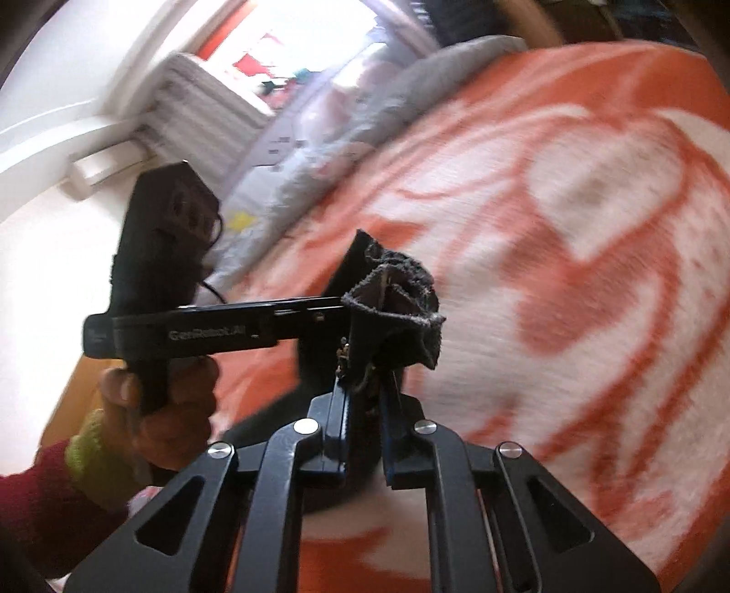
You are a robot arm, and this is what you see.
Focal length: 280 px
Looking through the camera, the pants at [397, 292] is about 10.3 centimeters away.
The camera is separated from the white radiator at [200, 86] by 150.9 centimeters.
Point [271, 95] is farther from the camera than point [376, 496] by 161.1 centimeters.
